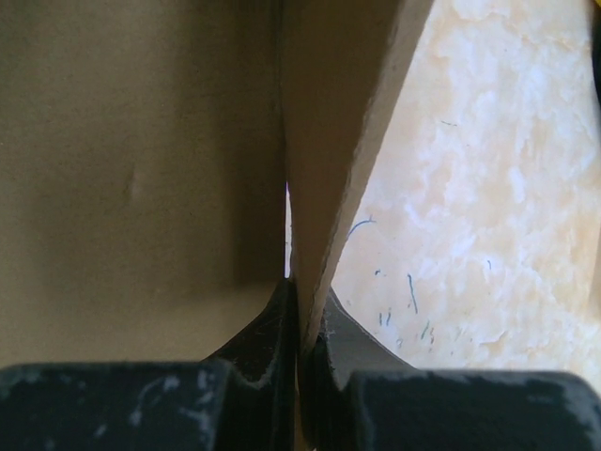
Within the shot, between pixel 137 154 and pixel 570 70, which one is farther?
pixel 570 70

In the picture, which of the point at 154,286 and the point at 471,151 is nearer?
the point at 154,286

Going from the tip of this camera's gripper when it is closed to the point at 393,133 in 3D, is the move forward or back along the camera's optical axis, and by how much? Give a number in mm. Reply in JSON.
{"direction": "forward", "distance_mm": 64}

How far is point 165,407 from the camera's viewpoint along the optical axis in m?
0.031

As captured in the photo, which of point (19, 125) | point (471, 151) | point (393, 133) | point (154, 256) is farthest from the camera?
point (471, 151)

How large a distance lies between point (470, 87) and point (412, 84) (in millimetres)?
45

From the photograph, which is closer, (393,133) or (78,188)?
(78,188)

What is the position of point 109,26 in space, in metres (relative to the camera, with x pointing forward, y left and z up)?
(0.140, 0.065, 0.067)

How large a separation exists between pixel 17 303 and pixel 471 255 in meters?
0.229

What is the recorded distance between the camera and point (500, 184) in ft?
0.835

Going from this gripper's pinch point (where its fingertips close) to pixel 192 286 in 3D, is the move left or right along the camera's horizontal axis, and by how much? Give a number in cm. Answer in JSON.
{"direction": "left", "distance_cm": 4.4}

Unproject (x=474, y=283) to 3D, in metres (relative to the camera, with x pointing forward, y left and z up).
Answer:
(0.251, -0.110, -0.036)

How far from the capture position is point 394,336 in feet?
0.734

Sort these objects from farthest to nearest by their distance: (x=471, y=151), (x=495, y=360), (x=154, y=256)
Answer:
(x=495, y=360) → (x=471, y=151) → (x=154, y=256)

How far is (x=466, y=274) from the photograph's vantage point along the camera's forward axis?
24.6 cm

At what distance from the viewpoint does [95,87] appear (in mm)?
139

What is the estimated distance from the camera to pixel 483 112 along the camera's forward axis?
243mm

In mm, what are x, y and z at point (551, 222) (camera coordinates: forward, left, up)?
(284, -182, 2)

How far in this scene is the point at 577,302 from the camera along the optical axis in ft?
1.008

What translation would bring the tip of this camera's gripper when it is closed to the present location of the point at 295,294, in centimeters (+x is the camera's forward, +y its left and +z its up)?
(-2.3, 0.4, 0.0)

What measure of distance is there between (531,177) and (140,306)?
9.99 inches

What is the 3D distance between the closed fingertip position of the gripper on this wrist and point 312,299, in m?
0.046

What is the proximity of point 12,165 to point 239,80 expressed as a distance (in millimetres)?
80

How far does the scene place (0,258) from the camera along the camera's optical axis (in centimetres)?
13.3

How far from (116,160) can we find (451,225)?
181mm

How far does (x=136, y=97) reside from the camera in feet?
0.472

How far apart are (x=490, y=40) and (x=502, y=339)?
0.193 metres
